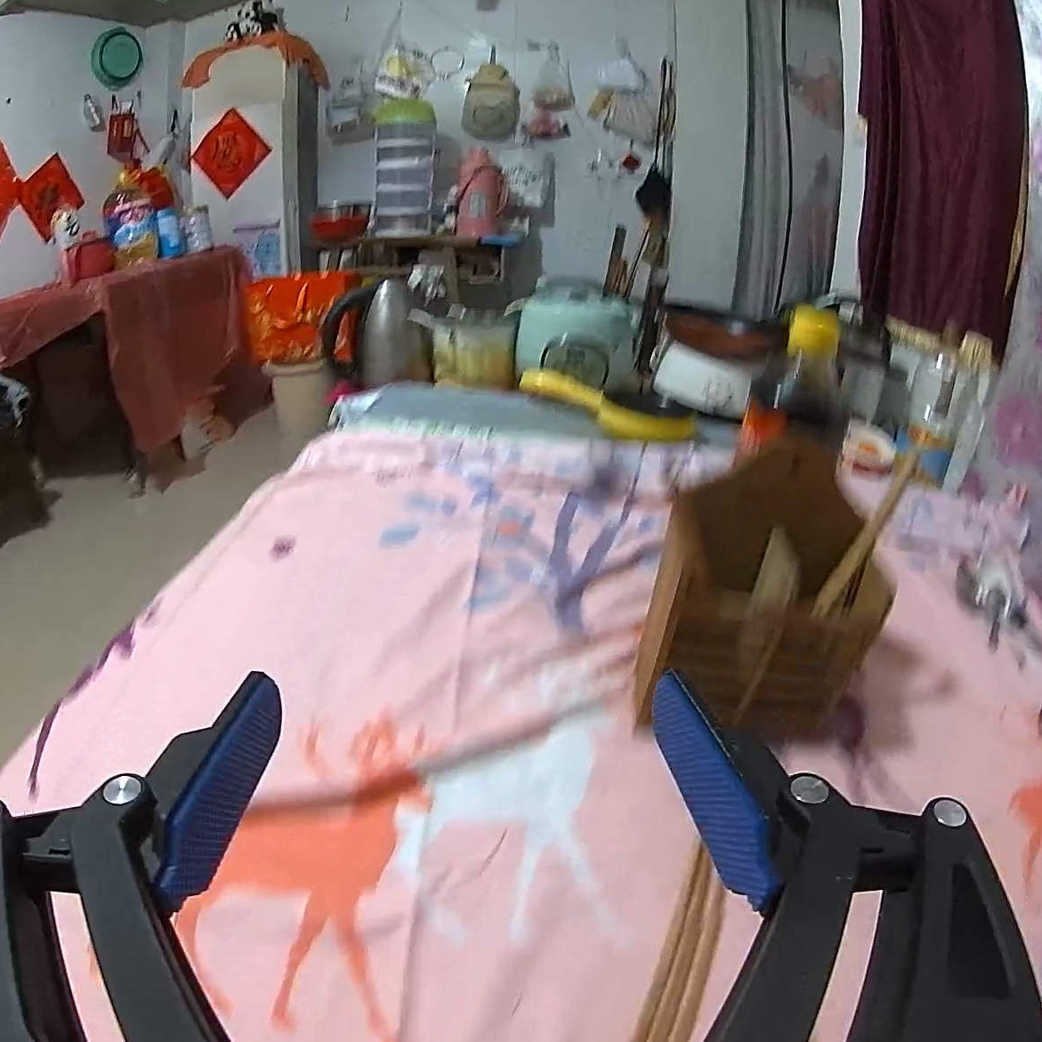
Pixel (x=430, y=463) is zero centimetres above the table.
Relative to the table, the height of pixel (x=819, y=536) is thirteen centimetres.
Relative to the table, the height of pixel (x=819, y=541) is thirteen centimetres.
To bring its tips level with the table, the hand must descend twenty centimetres.
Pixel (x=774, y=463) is seventeen centimetres above the table.
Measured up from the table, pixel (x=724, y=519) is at thirteen centimetres.
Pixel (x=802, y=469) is seventeen centimetres above the table.
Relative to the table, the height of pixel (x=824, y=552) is twelve centimetres.
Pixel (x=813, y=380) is twenty-two centimetres above the table.
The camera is thirty centimetres above the table.
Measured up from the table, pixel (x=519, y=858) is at zero centimetres.
